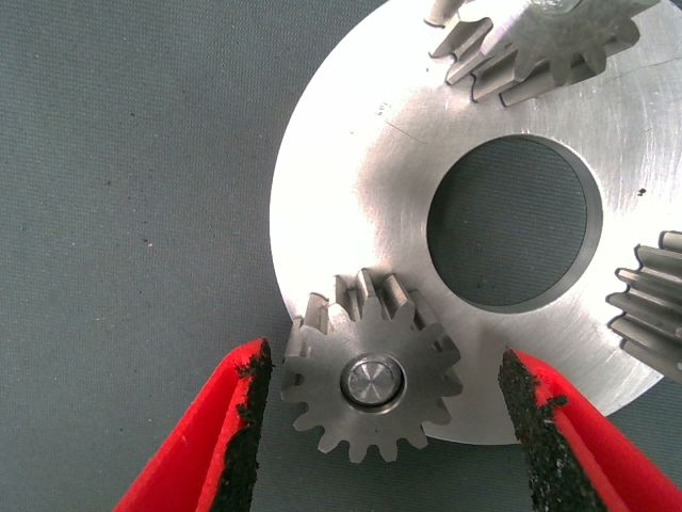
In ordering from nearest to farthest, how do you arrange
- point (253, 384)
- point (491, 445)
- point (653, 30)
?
point (253, 384) < point (653, 30) < point (491, 445)

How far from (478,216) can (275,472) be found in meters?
0.104

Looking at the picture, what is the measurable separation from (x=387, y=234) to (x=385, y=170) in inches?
0.68

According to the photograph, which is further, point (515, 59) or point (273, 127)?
point (273, 127)

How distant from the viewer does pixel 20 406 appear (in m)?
0.128

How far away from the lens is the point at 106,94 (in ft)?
0.366

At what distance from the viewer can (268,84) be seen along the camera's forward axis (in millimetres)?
112

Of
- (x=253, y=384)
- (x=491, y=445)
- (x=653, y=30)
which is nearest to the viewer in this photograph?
(x=253, y=384)

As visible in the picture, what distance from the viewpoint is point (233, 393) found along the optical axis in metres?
0.080

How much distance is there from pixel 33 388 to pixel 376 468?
112 mm

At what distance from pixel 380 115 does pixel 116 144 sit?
0.073 meters

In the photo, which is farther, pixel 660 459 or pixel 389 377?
pixel 660 459

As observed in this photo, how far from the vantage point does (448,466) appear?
137mm

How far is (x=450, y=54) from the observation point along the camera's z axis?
0.103 metres

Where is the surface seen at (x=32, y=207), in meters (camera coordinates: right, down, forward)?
(-0.090, -0.015, 0.117)

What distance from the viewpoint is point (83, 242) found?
119 millimetres

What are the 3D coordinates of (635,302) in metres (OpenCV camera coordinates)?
(0.082, 0.012, 0.117)

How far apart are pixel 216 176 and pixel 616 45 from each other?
98mm

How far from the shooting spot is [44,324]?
123mm

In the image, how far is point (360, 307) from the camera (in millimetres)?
98

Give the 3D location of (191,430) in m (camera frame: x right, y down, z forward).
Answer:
(-0.026, 0.028, 0.068)

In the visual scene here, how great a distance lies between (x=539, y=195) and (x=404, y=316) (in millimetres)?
60
